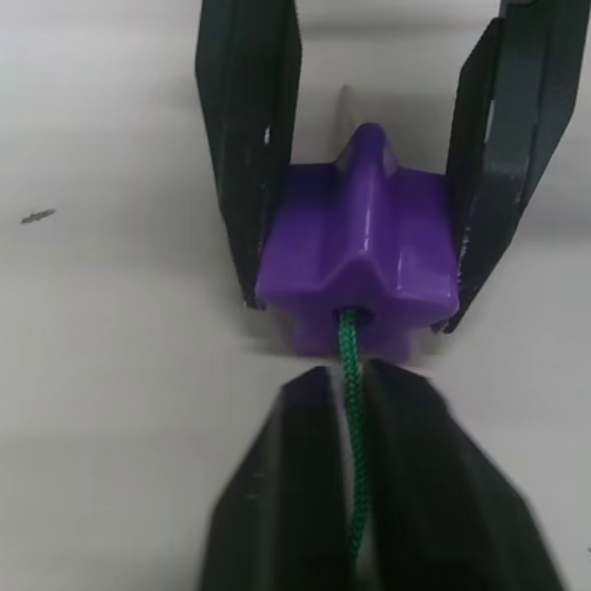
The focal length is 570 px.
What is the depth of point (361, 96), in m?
0.148
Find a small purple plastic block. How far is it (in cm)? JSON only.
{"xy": [359, 236], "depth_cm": 8.6}
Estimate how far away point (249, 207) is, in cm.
9.3
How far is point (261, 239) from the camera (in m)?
0.095
